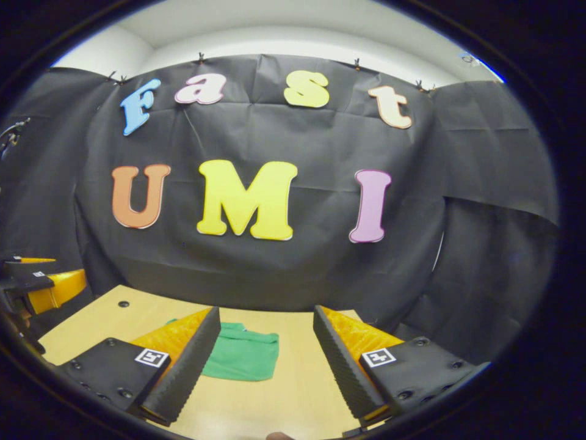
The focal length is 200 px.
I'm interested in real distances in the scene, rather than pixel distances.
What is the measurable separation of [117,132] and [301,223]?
1043 millimetres

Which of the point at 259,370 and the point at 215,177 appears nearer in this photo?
the point at 259,370

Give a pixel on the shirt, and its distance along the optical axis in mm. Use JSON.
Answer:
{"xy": [242, 359], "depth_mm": 408}

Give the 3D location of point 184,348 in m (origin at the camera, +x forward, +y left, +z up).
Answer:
(0.069, 0.053, -0.075)

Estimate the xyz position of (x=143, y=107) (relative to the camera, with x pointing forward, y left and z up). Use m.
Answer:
(0.638, 0.748, 0.694)

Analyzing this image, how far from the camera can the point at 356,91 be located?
87.4cm

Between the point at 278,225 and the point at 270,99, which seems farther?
the point at 270,99

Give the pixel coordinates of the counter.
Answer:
(265, 403)

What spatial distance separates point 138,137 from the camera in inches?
24.27

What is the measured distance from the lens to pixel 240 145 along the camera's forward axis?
28.09 inches

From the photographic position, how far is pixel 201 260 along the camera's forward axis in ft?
2.176

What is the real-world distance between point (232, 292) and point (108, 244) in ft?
2.054

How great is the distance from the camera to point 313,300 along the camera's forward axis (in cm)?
74.6

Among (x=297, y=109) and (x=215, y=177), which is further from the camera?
(x=297, y=109)

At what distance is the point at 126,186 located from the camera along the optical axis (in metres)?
0.602

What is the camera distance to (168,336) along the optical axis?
0.252 feet

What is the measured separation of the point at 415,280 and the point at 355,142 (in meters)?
0.761

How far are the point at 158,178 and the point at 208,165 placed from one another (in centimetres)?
21.9

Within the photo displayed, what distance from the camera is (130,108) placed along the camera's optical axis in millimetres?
607
